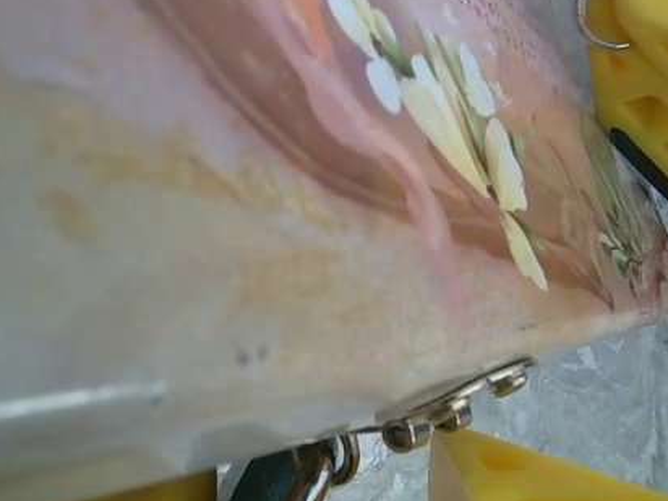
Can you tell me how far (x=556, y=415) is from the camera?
30.1 centimetres

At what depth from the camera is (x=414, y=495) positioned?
18.8 centimetres

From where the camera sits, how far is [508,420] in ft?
0.843

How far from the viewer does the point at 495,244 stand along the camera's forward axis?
0.069 metres

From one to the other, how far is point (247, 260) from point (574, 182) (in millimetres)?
76

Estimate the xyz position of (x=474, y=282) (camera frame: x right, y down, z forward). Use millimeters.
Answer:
(14, 3, 65)

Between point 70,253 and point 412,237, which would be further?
point 412,237

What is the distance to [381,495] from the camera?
0.177 m

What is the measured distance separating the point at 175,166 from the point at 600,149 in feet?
0.346

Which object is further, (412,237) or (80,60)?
(412,237)

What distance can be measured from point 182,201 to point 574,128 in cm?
9.2

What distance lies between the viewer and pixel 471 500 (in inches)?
2.87

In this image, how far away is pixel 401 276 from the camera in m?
0.055

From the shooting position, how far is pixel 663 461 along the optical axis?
0.423 m

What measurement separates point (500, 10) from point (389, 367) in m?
0.071

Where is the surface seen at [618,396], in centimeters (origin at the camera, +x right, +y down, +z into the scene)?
(17.1, 8.7, 39.3)

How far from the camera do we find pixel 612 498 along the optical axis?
72mm

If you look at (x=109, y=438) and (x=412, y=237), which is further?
(x=412, y=237)

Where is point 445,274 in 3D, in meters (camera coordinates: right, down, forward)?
(0.010, 0.002, 0.061)
